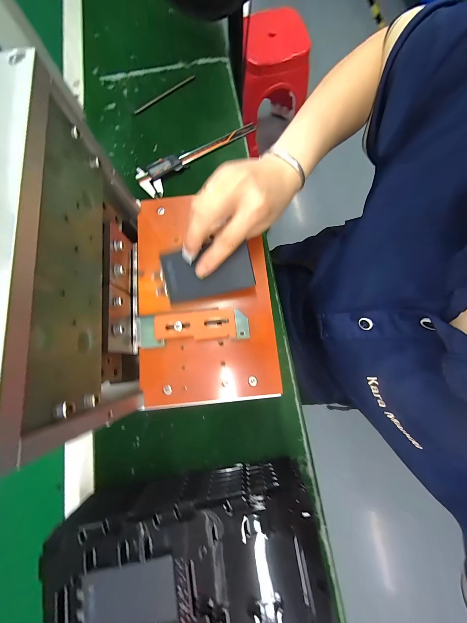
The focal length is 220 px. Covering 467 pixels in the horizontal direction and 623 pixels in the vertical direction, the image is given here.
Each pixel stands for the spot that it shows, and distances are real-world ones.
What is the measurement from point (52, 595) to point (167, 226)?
0.387m

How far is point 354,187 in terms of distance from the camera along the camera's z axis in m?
0.446

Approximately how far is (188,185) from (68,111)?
25.7 centimetres

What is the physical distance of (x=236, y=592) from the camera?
22.6 cm

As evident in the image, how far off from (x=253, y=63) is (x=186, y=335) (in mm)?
1165

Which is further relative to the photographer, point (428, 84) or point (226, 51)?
point (226, 51)

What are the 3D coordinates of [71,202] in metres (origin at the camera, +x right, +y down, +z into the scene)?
(-0.114, -0.077, 0.157)

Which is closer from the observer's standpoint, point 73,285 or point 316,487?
point 73,285

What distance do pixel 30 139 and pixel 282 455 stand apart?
15.52 inches

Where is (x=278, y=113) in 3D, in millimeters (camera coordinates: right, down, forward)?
(252, -1121, 1259)

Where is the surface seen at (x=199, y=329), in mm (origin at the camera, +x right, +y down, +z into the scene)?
(-34, 17, 219)

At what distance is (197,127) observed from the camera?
423 mm

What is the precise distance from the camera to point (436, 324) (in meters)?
0.152

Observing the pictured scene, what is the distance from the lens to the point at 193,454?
0.312 meters

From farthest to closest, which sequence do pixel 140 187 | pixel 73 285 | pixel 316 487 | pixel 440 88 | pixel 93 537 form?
1. pixel 140 187
2. pixel 316 487
3. pixel 93 537
4. pixel 440 88
5. pixel 73 285

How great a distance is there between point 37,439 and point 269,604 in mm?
286

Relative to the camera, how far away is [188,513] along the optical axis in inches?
9.10

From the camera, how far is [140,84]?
0.438 m

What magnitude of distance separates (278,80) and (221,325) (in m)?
1.187

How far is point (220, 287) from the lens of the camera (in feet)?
0.740

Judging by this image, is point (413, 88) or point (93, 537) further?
point (93, 537)

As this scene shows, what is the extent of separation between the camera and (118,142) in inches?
16.37

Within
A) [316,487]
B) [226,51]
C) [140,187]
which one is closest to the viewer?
[316,487]
